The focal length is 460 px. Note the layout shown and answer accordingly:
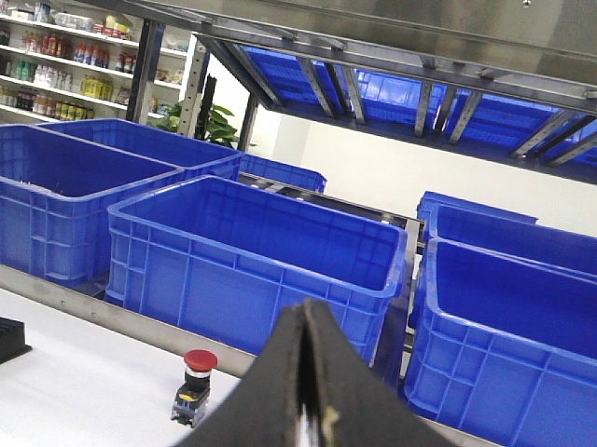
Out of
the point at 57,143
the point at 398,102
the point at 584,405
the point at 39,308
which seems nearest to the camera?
the point at 584,405

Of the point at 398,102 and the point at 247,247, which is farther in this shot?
the point at 398,102

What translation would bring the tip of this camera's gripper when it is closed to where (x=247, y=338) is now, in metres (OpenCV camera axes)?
(-0.071, 0.146, 0.534)

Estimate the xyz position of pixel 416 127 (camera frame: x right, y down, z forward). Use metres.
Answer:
(0.563, -0.400, 2.148)

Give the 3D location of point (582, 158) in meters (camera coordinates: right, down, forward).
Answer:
(1.254, -0.237, 2.027)

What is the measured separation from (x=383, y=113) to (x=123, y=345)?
1.771 metres

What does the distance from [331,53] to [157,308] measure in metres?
1.095

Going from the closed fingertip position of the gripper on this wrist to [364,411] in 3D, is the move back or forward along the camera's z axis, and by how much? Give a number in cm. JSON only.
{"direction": "back", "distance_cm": 4.7}

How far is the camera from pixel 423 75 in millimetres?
1448

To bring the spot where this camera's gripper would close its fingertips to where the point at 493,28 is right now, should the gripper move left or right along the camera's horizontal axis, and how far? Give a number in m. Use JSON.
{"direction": "right", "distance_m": 0.232}

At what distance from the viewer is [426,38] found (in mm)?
594

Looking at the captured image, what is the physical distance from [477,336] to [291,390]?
21.20 inches

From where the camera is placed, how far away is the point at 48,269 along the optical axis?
28.38 inches

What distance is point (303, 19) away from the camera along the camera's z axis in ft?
2.104

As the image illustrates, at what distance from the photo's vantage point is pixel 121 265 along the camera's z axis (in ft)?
2.234

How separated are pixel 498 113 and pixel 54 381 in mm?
1671

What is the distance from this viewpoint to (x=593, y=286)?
0.784 metres

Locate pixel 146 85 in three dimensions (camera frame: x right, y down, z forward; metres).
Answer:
(-0.483, -0.415, 1.502)

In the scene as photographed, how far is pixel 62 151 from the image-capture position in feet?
3.378

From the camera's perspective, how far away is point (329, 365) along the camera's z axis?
0.273 ft

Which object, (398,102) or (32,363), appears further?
(398,102)

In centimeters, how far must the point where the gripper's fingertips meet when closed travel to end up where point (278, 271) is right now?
49.3

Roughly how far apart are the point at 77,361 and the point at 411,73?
1.246 m

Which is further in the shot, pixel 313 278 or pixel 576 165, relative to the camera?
pixel 576 165

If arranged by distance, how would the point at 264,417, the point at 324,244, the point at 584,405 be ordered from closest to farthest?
the point at 264,417 → the point at 584,405 → the point at 324,244

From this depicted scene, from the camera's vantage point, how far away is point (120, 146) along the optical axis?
1.329 metres

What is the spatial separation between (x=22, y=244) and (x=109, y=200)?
0.483ft
